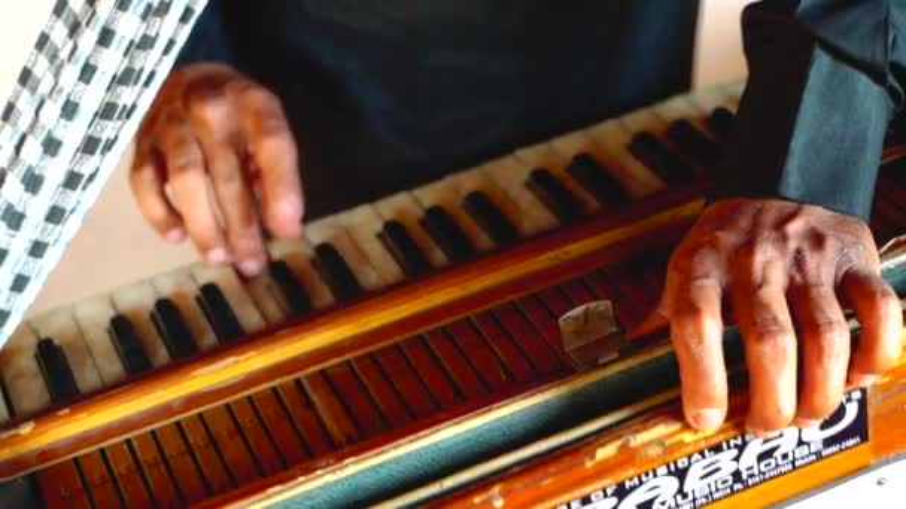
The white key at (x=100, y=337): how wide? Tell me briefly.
The real width of the white key at (x=100, y=337) is roughly 0.02 m.
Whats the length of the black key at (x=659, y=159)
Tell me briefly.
The object referred to as the black key at (x=659, y=159) is roughly 0.05 m long.
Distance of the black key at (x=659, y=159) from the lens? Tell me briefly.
The camera sees the black key at (x=659, y=159) at a depth of 1.43 m.
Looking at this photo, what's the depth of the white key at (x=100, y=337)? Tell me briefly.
The camera sees the white key at (x=100, y=337) at a depth of 1.34 m.
